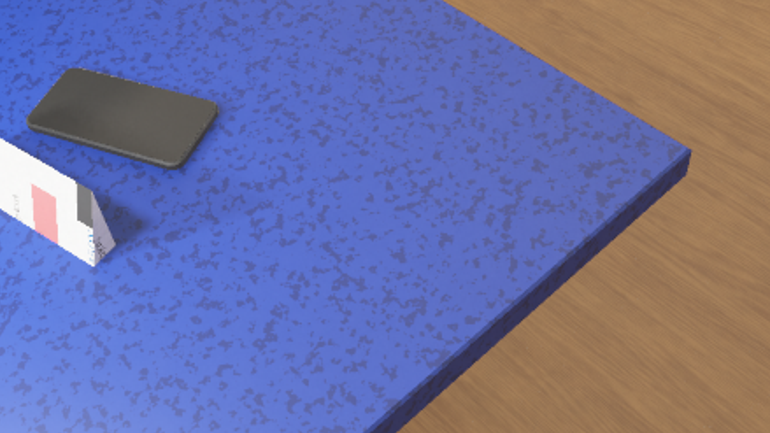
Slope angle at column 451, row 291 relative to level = 0 degrees
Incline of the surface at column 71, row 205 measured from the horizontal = 70 degrees
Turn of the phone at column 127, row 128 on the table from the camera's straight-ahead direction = 63 degrees
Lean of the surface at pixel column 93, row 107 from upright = 90 degrees
